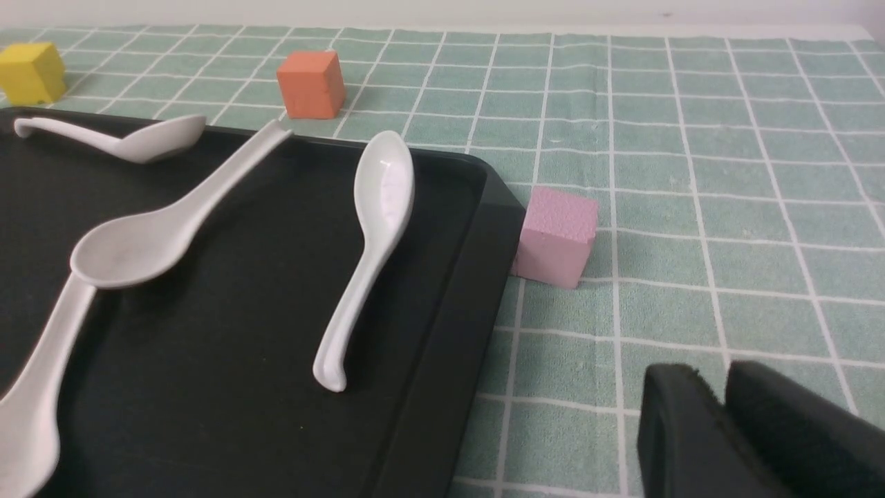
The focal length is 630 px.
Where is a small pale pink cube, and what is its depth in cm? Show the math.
Pixel: (556, 236)
Endpoints: (545, 283), (568, 194)
Size in pixels = sqrt((568 - 545)**2 + (283 - 194)**2) = 92 px
Real size ~ 4.6 cm
Distance = focal length * real size / size in pixels = 630 * 4.6 / 92 = 31.5 cm
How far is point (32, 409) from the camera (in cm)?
26.7
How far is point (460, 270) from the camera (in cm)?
29.5
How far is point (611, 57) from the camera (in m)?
0.50
